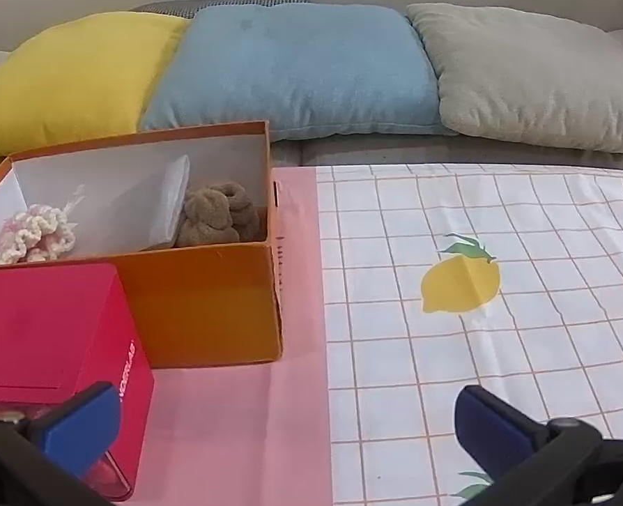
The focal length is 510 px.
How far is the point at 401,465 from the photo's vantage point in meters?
0.333

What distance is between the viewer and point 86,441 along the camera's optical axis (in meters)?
0.105

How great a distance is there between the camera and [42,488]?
63 mm

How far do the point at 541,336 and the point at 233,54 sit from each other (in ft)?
1.855

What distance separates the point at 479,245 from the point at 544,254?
0.232 feet

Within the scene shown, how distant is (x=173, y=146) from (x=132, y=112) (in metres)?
0.220

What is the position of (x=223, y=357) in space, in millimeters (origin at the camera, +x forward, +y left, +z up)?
(400, 69, -81)

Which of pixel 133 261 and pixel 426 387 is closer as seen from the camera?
pixel 133 261

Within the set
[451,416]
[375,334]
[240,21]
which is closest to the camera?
[451,416]

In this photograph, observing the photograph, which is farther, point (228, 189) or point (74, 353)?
point (228, 189)

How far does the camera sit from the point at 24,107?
2.256 feet

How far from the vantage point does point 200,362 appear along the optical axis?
402 millimetres

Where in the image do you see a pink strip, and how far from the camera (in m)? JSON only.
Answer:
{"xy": [242, 422], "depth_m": 0.366}

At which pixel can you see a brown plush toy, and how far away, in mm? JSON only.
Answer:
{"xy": [221, 213], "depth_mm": 380}

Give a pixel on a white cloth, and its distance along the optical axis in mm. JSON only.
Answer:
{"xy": [173, 203], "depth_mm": 370}

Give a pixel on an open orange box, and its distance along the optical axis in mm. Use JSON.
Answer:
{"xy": [201, 297], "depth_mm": 360}

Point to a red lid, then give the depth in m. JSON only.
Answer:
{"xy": [40, 332], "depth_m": 0.280}

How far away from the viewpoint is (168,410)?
37.3 centimetres

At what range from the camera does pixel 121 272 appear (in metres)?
0.340

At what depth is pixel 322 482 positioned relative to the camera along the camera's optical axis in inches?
12.78

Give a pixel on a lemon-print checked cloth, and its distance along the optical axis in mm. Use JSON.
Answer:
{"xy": [542, 297], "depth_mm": 456}

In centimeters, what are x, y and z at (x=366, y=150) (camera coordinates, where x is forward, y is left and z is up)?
(71.1, -7.7, 14.2)

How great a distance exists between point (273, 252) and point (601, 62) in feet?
2.169
